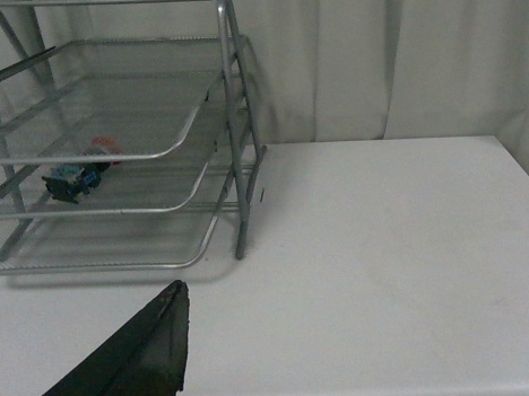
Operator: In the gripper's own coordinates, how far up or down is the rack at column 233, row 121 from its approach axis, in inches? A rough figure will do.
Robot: Down 5 inches.
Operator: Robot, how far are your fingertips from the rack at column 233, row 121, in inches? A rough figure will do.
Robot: ~17 inches.
